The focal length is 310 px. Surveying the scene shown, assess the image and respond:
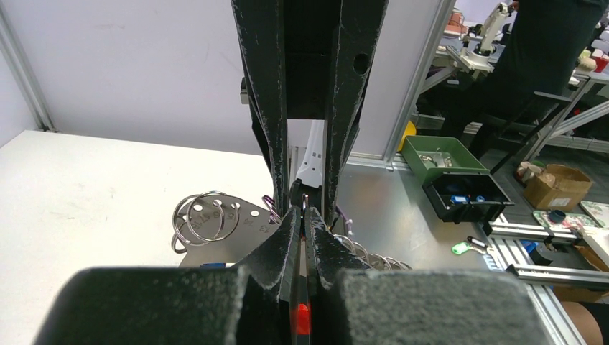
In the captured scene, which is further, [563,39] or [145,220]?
[563,39]

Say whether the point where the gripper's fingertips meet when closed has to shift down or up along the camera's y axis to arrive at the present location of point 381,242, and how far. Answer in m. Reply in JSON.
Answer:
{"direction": "down", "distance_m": 0.135}

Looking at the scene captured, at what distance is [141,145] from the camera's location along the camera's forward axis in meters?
0.860

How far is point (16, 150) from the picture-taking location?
0.775m

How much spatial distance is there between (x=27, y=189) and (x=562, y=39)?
7.095ft

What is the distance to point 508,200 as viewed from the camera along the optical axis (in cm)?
77.4

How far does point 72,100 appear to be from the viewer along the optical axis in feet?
2.756

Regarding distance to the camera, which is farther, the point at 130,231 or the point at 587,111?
the point at 587,111

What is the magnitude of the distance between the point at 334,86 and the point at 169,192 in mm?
690

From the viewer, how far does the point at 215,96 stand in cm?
83.6

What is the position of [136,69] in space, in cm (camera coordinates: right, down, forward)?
(-43.8, -27.1, 78.9)

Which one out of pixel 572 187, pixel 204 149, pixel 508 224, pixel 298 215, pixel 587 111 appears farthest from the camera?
pixel 587 111

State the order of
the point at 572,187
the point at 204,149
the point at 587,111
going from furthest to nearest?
the point at 587,111, the point at 572,187, the point at 204,149

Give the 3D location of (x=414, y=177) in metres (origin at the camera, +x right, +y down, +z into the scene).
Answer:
(0.311, 0.005, 0.916)

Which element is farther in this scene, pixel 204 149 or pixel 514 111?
pixel 514 111

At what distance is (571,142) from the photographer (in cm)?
286.6

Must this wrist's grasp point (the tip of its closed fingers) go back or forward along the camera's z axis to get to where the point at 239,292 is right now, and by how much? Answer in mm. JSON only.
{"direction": "back", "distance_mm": 116}

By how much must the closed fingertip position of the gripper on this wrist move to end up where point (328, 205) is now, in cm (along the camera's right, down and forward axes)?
(1.2, -0.3, 1.5)

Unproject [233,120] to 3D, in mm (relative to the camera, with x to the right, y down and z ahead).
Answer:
(-211, -156, 880)

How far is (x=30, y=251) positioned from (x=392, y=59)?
0.866 meters

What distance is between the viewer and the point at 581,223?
7.727 ft

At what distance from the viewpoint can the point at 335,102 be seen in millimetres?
151

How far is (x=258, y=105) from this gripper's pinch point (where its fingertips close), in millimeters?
57

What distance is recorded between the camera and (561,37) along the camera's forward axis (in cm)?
150.6

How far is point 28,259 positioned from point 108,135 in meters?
0.447

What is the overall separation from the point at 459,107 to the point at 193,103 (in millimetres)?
1887

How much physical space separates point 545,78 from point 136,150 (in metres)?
1.917
